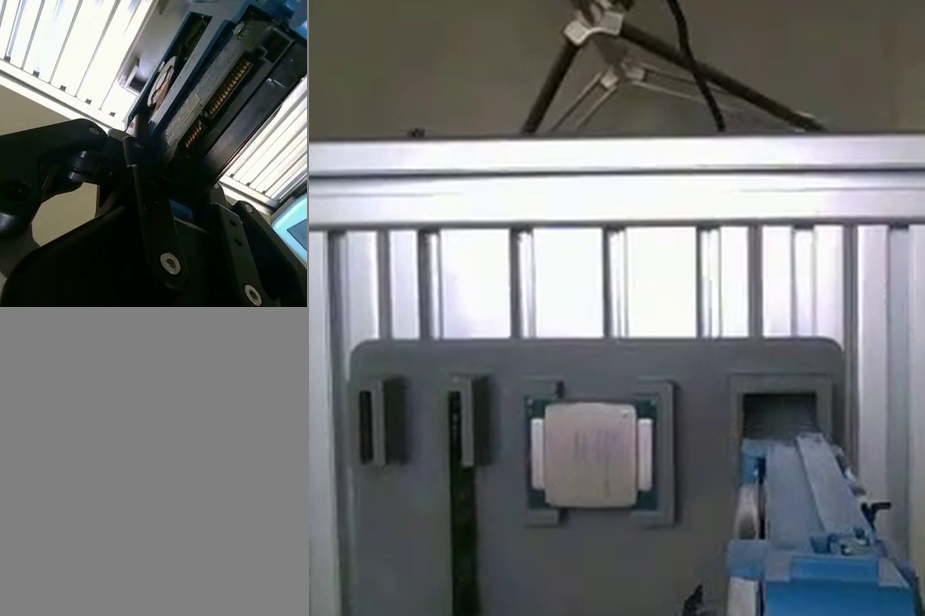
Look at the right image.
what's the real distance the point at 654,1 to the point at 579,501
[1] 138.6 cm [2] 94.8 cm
2
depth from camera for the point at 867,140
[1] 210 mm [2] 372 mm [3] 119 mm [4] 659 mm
2
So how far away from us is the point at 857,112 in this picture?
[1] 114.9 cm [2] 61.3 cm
1
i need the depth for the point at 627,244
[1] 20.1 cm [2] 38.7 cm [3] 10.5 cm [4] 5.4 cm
2
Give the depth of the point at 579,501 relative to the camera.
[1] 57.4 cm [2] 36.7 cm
2
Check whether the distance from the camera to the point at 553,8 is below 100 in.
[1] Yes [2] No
1
